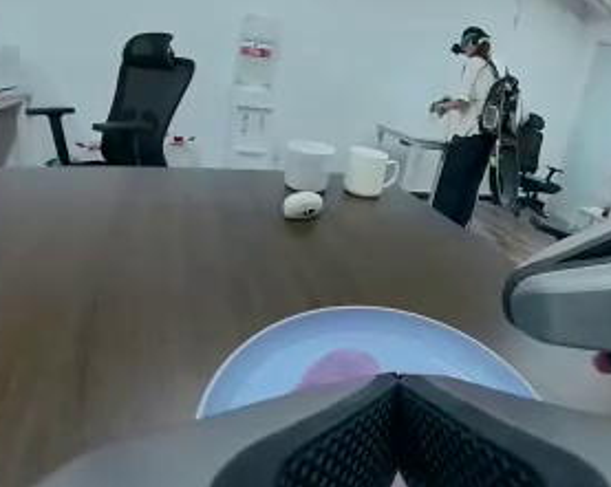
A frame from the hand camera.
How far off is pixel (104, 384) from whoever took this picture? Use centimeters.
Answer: 25 centimeters
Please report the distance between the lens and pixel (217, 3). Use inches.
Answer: 83 inches
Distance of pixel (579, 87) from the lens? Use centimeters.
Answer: 353 centimeters
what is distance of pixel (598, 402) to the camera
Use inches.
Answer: 10 inches
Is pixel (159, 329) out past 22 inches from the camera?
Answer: no
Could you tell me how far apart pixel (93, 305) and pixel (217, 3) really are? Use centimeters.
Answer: 256 centimeters
